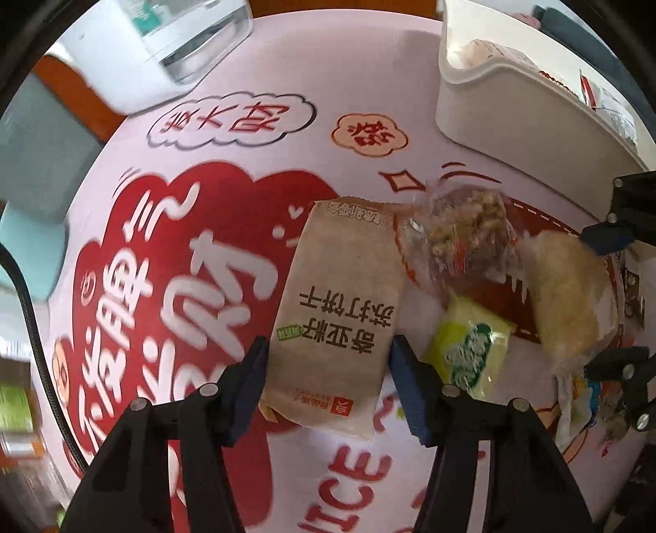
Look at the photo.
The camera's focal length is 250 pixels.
Operator: To tow the green packet located at (468, 348) further from the centre of the photo, which side of it should the rope be tied to, right or left?
Robot: right
Operator: In the camera image, which way should you not move to go from the paper cracker packet located at (333, 330) toward the green packet located at (468, 348), right or left?
Robot: left
